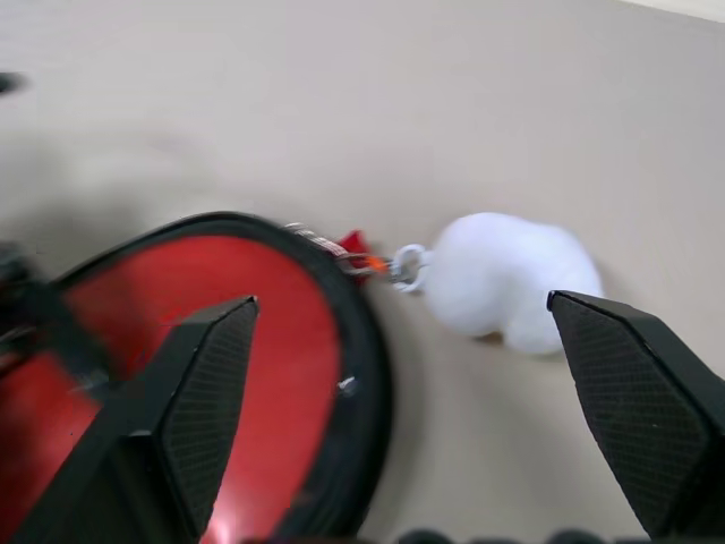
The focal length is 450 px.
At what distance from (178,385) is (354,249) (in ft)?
0.495

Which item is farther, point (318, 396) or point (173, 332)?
point (318, 396)

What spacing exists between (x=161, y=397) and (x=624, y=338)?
7.5cm

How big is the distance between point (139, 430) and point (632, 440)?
0.076m

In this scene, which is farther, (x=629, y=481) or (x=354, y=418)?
(x=354, y=418)

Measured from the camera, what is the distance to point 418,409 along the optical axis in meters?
0.181

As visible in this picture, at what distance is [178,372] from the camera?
67mm

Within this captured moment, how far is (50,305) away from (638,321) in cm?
18.7

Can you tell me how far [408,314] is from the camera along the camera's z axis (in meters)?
0.206

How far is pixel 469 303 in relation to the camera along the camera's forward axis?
176mm

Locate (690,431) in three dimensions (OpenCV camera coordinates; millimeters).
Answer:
(46, 22, 61)

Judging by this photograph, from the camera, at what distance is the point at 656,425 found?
0.222 ft

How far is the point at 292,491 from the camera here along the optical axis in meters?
0.147

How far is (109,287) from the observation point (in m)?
0.213

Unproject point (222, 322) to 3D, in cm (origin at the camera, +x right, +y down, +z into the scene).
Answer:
(-2.5, 1.0, 8.3)

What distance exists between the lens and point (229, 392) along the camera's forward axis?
0.084 metres

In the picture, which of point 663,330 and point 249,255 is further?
point 249,255

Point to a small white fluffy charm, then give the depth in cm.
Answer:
(510, 279), 16.6 cm
